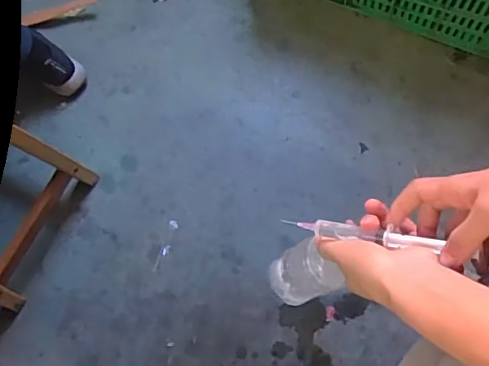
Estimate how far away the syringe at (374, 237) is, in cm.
50.8
